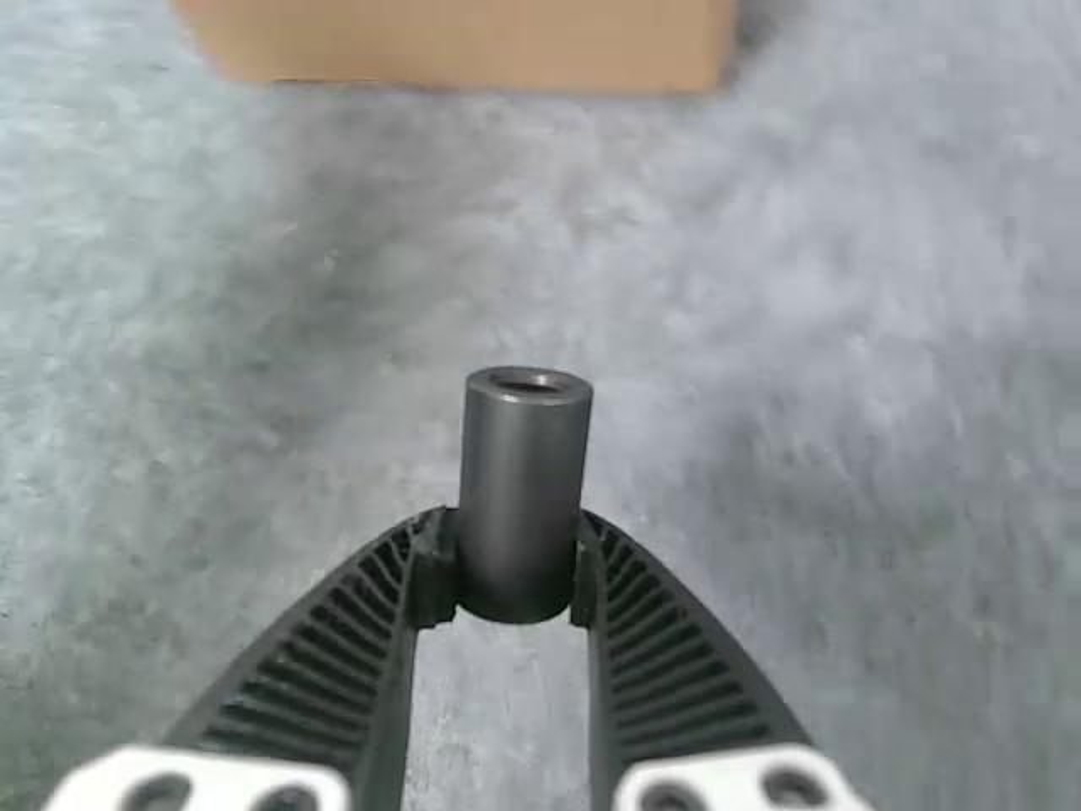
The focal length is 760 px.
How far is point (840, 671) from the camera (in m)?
0.200
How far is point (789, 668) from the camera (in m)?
0.202
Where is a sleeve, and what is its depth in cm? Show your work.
Pixel: (524, 465)
Edges: (513, 621), (530, 367)
Size in pixels = sqrt((530 - 513)^2 + (621 - 367)^2) = 255 px
Actual size: about 4.2 cm
Distance from the camera = focal length * actual size / size in pixels = 760 * 4.2 / 255 = 12.5 cm
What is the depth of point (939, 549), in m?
0.206
